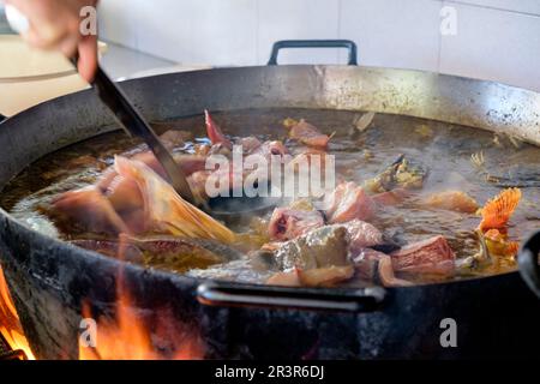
Which is farther from the spot the photo was taken from, the pot handle at pixel (291, 297) or the black ladle at pixel (150, 137)? the black ladle
